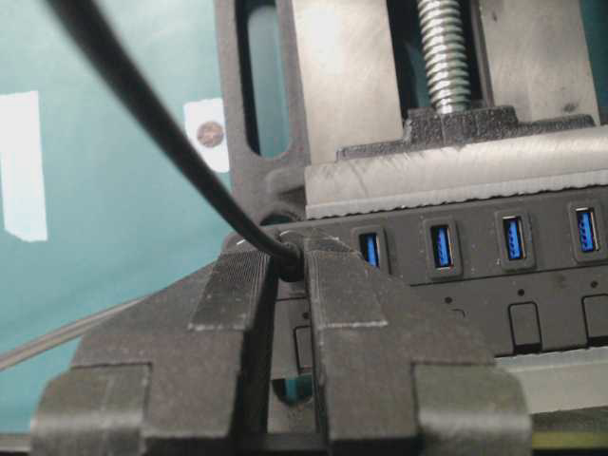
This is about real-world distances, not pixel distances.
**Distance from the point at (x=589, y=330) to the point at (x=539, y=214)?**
About 3.6 centimeters, straight-line.

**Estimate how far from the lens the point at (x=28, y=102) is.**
I'd say 25.4 centimeters.

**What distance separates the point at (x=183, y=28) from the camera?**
Estimated at 25.1 centimeters.

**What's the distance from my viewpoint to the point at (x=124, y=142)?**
The depth is 24.9 centimeters.

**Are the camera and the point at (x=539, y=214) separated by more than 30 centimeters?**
nope

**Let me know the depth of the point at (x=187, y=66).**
It's 25.0 centimeters away.

